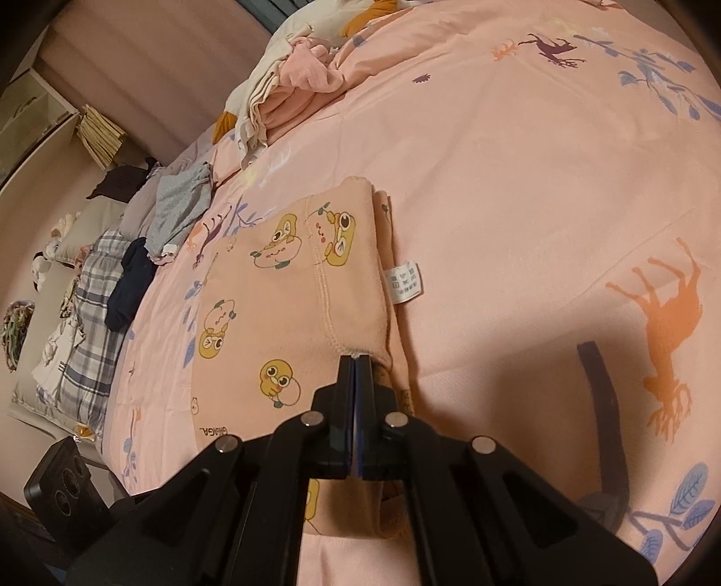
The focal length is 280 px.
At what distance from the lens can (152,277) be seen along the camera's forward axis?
0.60m

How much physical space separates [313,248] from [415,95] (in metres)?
0.23

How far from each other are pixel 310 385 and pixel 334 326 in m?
0.03

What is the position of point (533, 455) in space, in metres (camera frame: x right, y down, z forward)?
(0.064, 0.059, 0.075)

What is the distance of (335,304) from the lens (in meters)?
0.14

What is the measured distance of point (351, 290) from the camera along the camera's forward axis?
13.8cm

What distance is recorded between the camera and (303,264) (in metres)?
0.17

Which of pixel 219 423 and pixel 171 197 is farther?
pixel 171 197

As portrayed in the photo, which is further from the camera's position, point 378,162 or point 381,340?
point 378,162

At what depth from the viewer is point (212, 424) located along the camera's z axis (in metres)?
0.15

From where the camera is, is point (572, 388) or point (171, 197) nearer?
point (572, 388)

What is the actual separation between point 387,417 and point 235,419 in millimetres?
116

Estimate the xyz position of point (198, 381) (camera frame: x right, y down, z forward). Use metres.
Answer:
(-0.124, 0.066, 0.176)

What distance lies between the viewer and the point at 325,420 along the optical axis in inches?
3.04

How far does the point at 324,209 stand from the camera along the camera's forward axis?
0.17 m

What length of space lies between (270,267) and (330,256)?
52 mm

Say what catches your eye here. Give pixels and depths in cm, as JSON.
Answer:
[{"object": "garment", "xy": [280, 325], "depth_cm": 15.3}, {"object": "white care label", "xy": [406, 282], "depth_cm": 14.4}]

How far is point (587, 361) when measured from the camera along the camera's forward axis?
0.08 metres
